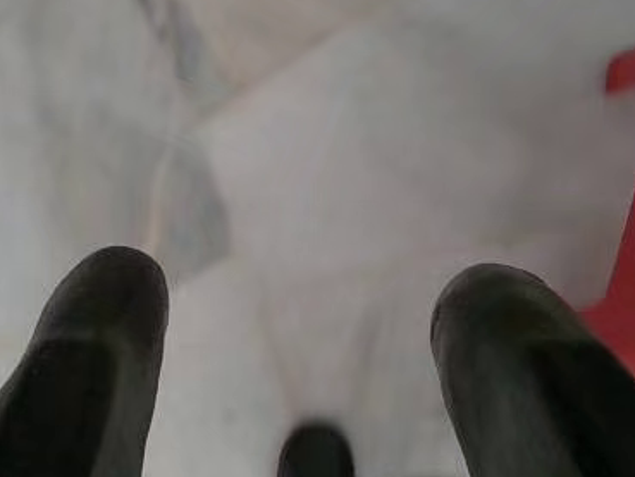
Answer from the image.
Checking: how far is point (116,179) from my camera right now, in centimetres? 68.1 cm
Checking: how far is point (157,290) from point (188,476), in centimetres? 58.1 cm
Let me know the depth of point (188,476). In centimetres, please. 63.6 cm
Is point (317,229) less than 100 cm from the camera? yes
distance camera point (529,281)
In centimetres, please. 9.6 cm
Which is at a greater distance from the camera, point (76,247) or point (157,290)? point (76,247)
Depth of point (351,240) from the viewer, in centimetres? 68.6 cm
